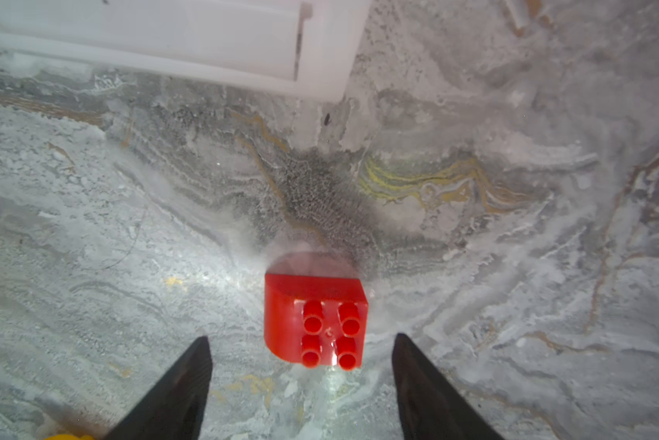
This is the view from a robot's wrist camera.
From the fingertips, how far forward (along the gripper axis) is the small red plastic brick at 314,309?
2.0 cm.
